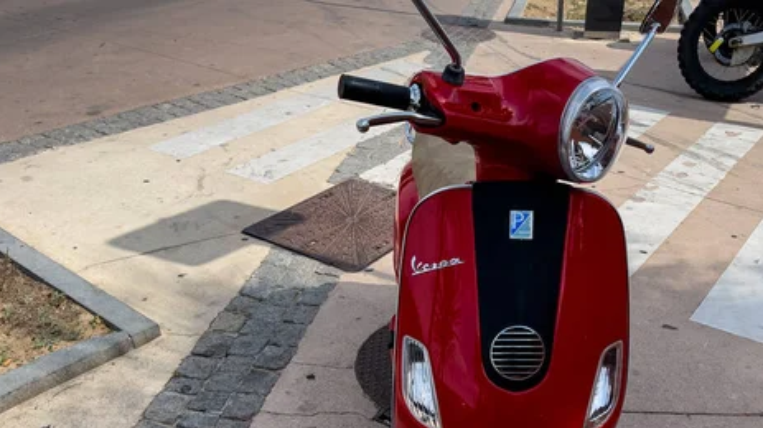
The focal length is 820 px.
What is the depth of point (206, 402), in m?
3.387
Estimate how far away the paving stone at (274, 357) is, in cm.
366.8
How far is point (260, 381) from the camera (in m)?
3.512
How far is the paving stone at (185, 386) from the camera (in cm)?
347.1
